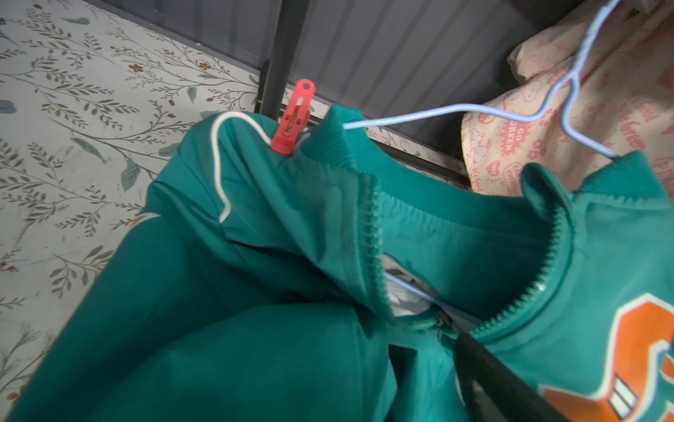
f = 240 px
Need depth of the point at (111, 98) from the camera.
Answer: 0.293 m.
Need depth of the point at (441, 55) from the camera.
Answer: 0.460 m.
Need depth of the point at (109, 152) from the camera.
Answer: 0.265 m.
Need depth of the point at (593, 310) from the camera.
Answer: 0.108 m.
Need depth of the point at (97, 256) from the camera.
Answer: 0.221 m.
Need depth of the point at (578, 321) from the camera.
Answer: 0.108 m.
